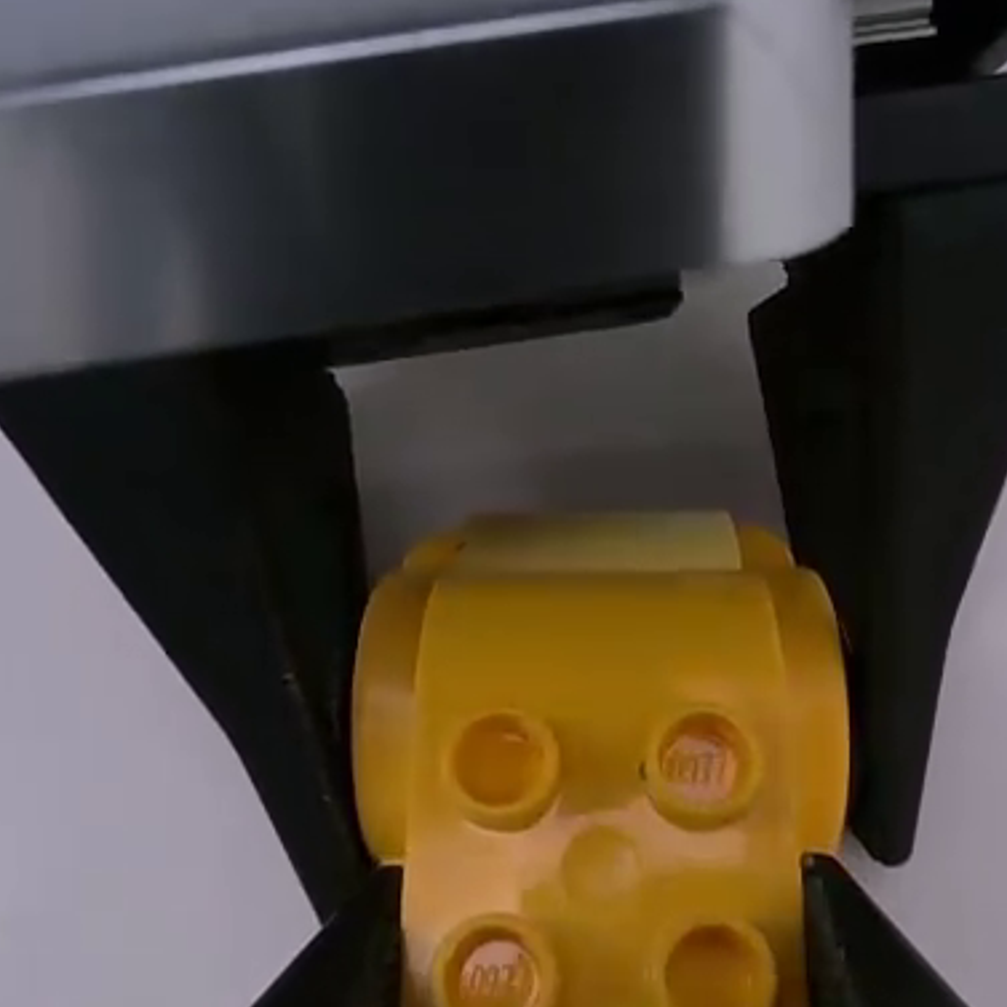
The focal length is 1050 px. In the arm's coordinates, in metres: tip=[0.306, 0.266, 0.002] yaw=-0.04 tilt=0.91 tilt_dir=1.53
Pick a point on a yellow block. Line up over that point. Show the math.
Yellow block: pixel (602, 714)
Going straight down, the gripper lands at: (604, 922)
Error right in the picture ≈ 0.000 m
Error up in the picture ≈ 0.015 m
Picture right, in the arm's axes = (cos(yaw), sin(yaw)) = (cos(-0.04), sin(-0.04)) = (0.999, -0.040)
Picture up, in the arm's axes = (-sin(yaw), cos(yaw)) = (0.040, 0.999)
Move = error right × picture right + error up × picture up = 0.000 × (0.999, -0.040) + 0.015 × (0.040, 0.999) = (0.001, 0.015) m
New position = tip + move = (0.306, 0.266) + (0.001, 0.015) = (0.307, 0.281) m
Length of the move = √(0.001² + 0.015²) = 0.015 m
Lined up to begin with (within 0.02 m)? 0.015 < 0.02, so yes
